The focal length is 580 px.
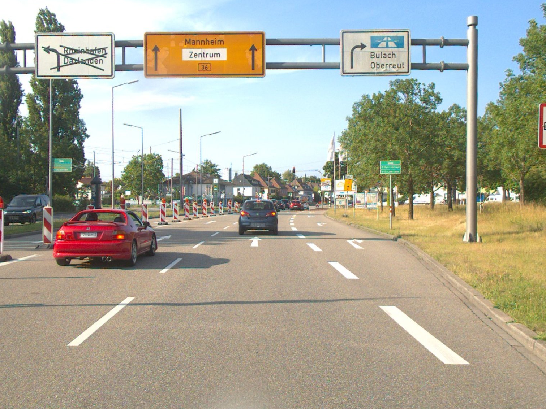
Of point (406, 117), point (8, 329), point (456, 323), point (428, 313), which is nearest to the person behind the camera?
point (8, 329)

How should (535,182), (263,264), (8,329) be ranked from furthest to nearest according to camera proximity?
(535,182)
(263,264)
(8,329)

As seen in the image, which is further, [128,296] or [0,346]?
[128,296]

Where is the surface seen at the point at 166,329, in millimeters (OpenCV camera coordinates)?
(-1257, 1407, 6868)

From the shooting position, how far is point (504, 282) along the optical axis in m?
9.83

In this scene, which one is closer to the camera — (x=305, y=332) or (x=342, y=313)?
(x=305, y=332)

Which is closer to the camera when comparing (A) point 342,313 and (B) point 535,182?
(A) point 342,313

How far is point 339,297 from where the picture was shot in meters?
9.33

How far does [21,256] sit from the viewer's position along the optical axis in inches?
564

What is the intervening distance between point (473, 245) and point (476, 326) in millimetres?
10257

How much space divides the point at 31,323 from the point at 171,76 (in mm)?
14433

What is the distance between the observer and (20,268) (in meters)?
12.4

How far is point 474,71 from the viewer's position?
1967 cm

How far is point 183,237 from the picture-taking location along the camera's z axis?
74.2 ft

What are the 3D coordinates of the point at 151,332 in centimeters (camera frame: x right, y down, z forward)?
(-138, 139, 663)

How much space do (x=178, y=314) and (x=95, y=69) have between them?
47.5 feet

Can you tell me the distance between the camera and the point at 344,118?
51108mm

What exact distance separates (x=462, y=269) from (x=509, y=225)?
1552 centimetres

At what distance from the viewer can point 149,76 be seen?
65.9ft

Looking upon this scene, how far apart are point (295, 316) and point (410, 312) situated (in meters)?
1.62

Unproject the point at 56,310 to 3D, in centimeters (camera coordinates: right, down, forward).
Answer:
(-291, 136, 779)

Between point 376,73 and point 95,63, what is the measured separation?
972cm

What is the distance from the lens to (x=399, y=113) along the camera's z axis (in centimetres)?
3983
